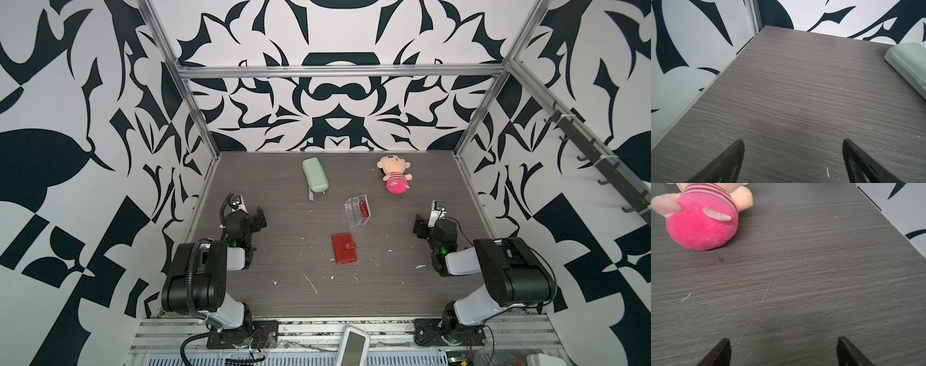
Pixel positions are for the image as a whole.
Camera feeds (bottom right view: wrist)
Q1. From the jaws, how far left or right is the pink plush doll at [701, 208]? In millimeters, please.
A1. 95 millimeters to the left

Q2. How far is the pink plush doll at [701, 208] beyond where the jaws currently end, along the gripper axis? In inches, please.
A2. 4 inches

